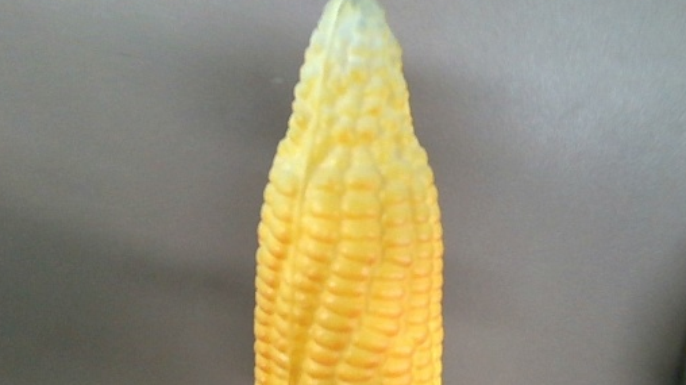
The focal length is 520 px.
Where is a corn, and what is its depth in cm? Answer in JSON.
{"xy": [347, 327], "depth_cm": 10.8}
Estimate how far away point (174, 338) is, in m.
0.312
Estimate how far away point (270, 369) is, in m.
0.121
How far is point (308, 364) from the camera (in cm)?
11.2
